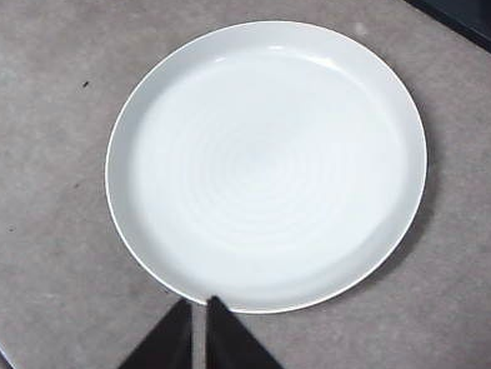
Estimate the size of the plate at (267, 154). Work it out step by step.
Actual size ≈ 18.5 cm
Edges: (106, 166), (425, 166)
Apparent size = 425 - 106 = 319 px
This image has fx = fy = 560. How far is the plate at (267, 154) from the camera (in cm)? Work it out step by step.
Depth = focal length × actual size / apparent size = 560 × 18.5 / 319 = 32.5 cm
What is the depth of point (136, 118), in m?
0.364
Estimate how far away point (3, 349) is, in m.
0.334
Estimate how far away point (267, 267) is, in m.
0.316
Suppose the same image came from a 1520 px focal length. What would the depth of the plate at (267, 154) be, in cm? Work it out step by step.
Depth = focal length × actual size / apparent size = 1520 × 18.5 / 319 = 88.2 cm
